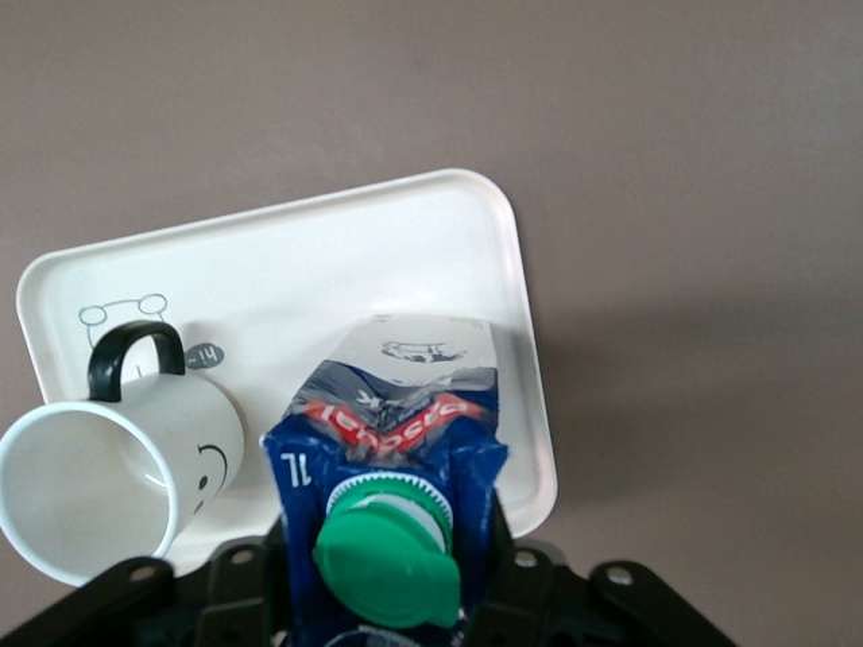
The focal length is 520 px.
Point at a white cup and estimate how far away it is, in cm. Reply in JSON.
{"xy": [105, 475], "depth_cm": 30.8}
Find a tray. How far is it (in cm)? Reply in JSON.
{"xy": [262, 289], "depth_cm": 31.8}
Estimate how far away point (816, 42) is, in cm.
27.3
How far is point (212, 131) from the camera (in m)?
0.308
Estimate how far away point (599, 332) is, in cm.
30.6
